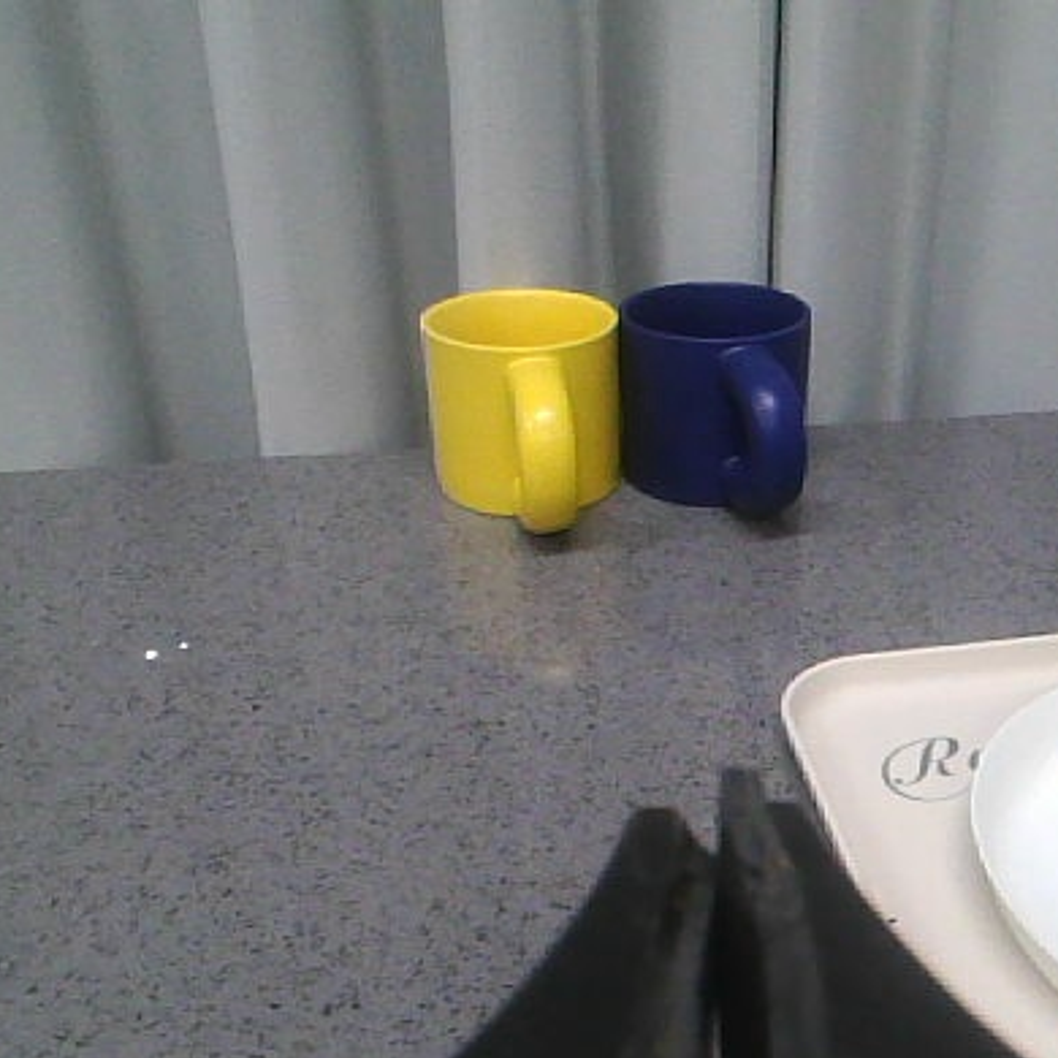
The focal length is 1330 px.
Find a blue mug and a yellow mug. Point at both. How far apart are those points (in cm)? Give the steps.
Blue mug: at (712, 354), depth ≈ 57.1 cm
Yellow mug: at (519, 359), depth ≈ 56.2 cm
Difference in the image plane ≈ 8.1 cm
Depth difference = 57.1 - 56.2 = 0.9 cm
Straight-line distance = √(difference in the image plane² + depth difference²) = √(8.1² + 0.9²) = 8.1 cm
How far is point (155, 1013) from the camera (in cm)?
34.6
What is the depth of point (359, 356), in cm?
65.1
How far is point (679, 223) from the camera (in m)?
0.64
